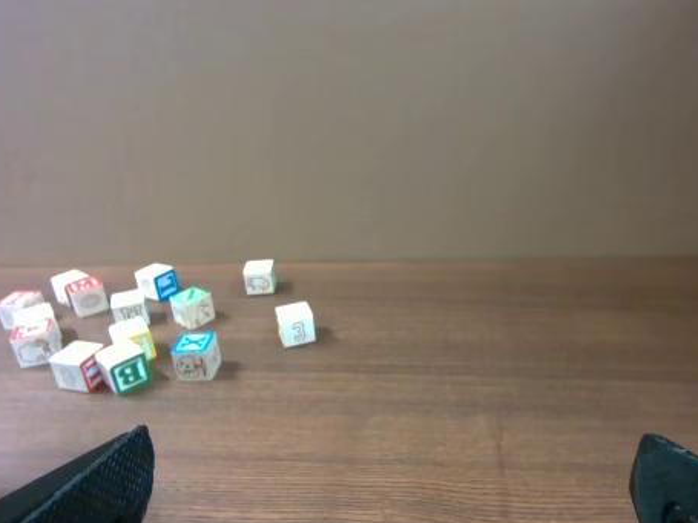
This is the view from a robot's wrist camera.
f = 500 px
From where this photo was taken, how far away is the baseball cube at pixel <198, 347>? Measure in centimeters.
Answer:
41.2 cm
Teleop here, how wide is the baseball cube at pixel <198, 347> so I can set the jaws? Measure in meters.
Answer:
0.038 m
